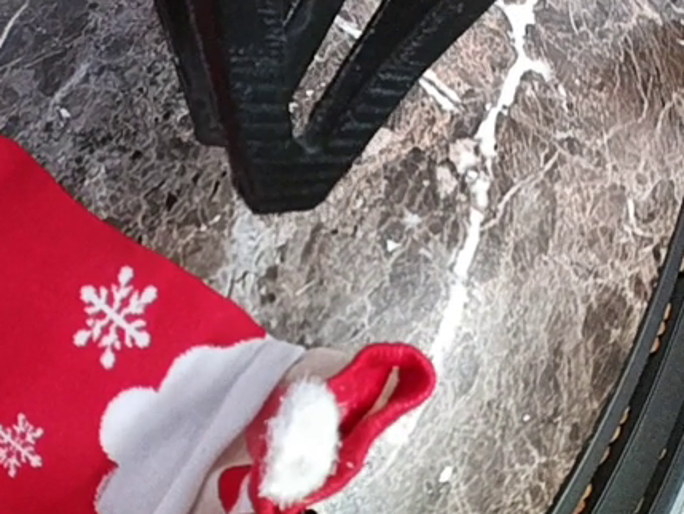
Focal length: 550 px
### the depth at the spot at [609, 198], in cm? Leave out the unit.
20.5

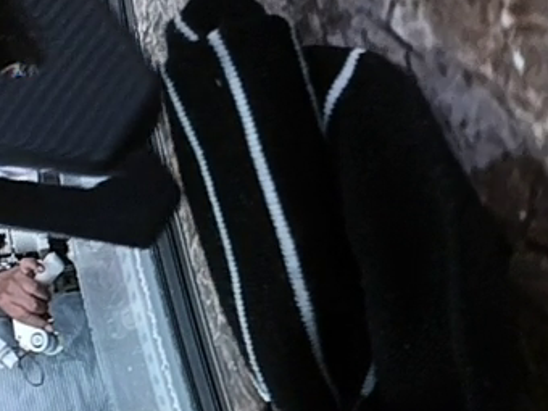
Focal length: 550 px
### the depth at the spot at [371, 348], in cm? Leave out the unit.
6.9

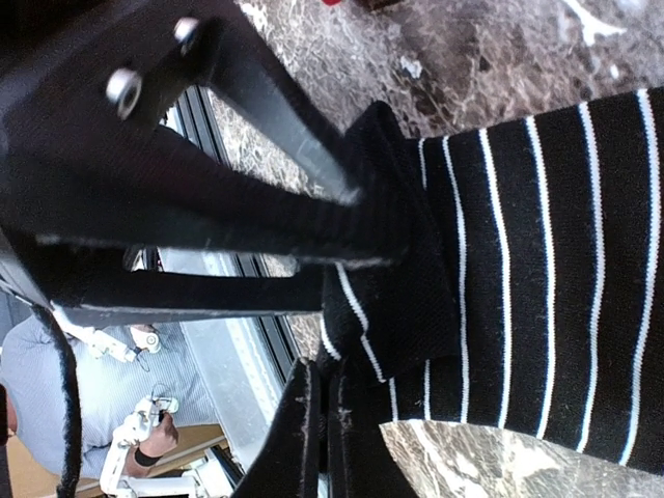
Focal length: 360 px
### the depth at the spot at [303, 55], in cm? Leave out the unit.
11.7

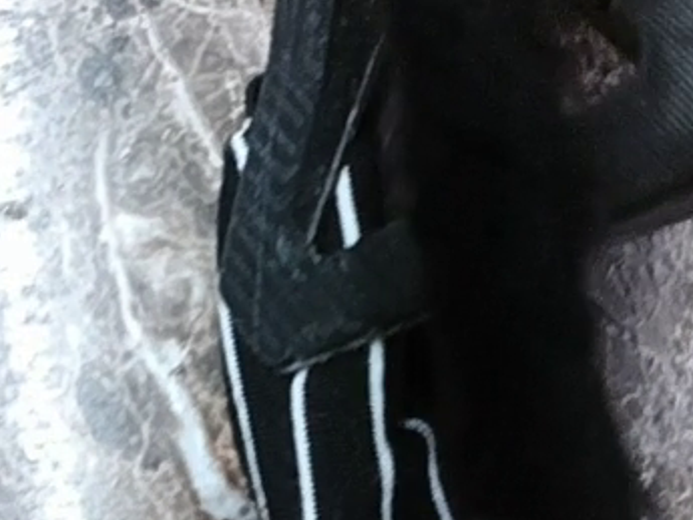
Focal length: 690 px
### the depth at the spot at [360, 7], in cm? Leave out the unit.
7.1

